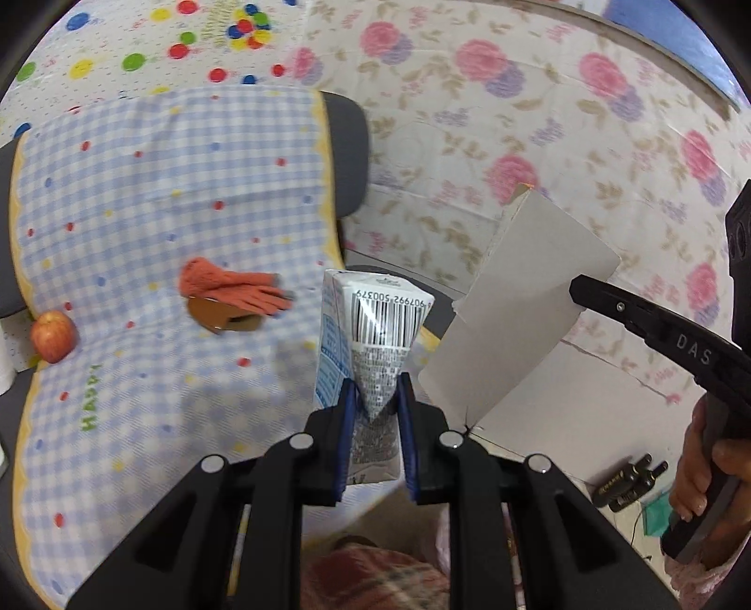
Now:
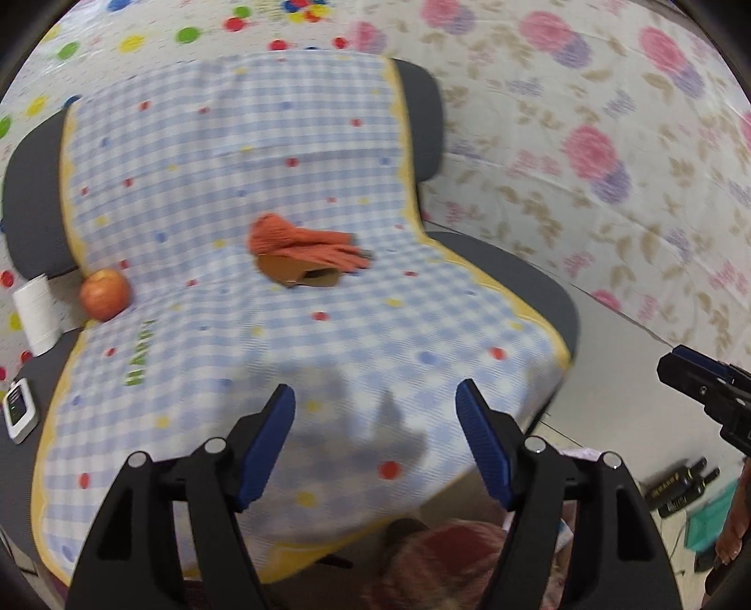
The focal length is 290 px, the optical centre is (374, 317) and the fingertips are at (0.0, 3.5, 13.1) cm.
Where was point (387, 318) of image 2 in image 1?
[304, 361]
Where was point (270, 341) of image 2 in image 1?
[201, 388]
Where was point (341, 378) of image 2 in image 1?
[263, 422]
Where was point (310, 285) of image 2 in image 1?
[235, 330]
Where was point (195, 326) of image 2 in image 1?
[136, 373]
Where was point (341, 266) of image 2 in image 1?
[263, 309]
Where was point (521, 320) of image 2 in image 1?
[430, 354]
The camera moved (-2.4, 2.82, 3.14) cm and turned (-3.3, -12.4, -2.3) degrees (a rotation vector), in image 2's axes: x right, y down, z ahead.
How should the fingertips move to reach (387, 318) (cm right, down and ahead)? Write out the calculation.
Same point in image 1: (304, 361)
Lens distortion: too large to triangulate
Depth by eye ≈ 29.4 cm
Right of the camera = (x − centre x) × depth / focal length = (387 − 374) × 29.4 / 290 = 1.3 cm
Down from the camera = (y − centre y) × depth / focal length = (318 − 317) × 29.4 / 290 = 0.1 cm
From the fingertips = (right, down, depth) − fingertips = (1.3, 0.1, 29.4) − (0.0, 3.5, 13.1) = (1.3, -3.4, 16.3) cm
Is that point where the fingertips would close? no
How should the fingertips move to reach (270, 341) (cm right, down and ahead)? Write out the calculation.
Same point in image 1: (201, 388)
Lens distortion: too large to triangulate
Depth by eye ≈ 24.3 cm
Right of the camera ≈ -9.2 cm
Down from the camera ≈ 2.1 cm
From the fingertips = (right, down, depth) − fingertips = (-9.2, 2.1, 24.3) − (0.0, 3.5, 13.1) = (-9.2, -1.4, 11.2) cm
Is that point where the fingertips would close? no
